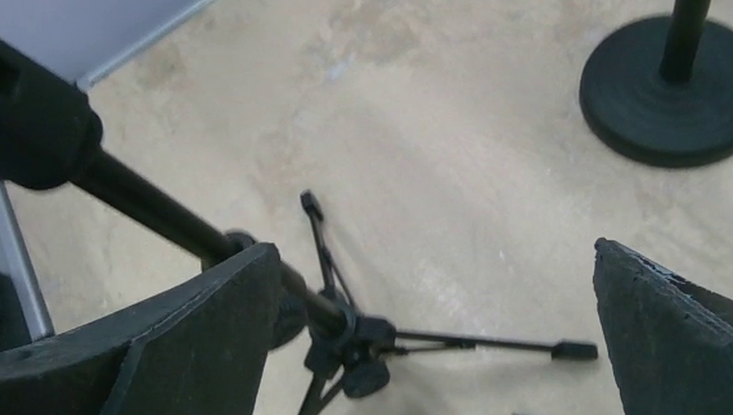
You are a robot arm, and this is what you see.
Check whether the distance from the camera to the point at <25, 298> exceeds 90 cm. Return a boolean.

False

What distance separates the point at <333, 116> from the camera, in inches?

15.8

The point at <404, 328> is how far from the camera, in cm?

31.7

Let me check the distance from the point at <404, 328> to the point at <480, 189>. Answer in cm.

9.5

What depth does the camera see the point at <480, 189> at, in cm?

33.9

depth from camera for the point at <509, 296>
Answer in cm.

30.4

